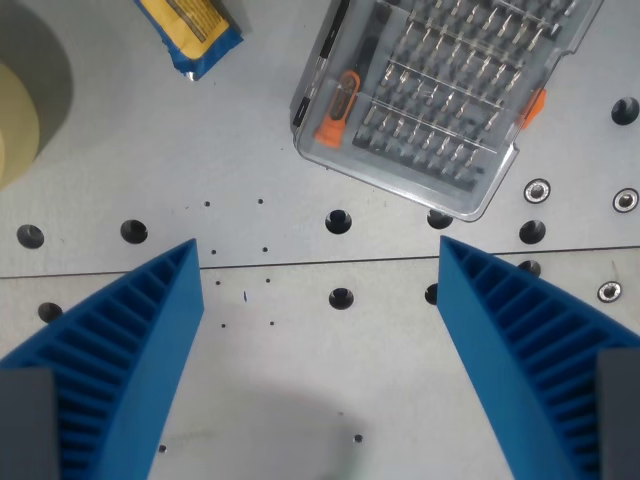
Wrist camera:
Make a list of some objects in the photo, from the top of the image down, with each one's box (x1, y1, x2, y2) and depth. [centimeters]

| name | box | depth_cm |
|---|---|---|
| screwdriver bit set case | [294, 0, 602, 221] | 36.4 |
| yellow and blue packet | [134, 0, 242, 80] | 33.6 |
| yellow tape roll | [0, 64, 39, 188] | 35.7 |
| small metal bearing | [524, 179, 551, 204] | 40.7 |
| small metal bearing | [598, 281, 622, 303] | 43.8 |

